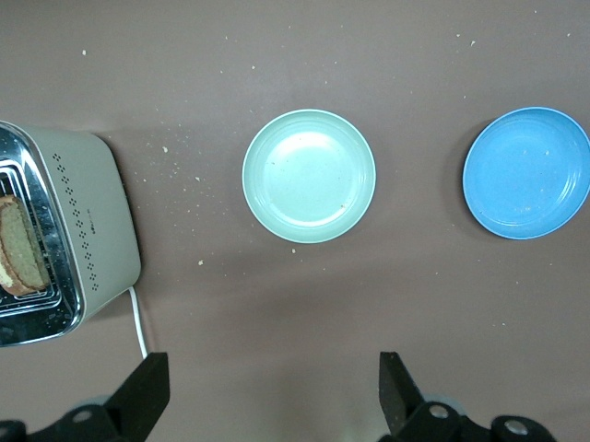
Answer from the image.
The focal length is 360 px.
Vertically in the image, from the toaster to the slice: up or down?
Down.
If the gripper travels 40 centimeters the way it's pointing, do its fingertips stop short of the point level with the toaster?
No.
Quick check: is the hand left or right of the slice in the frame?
Right.
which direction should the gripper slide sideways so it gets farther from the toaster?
Right.
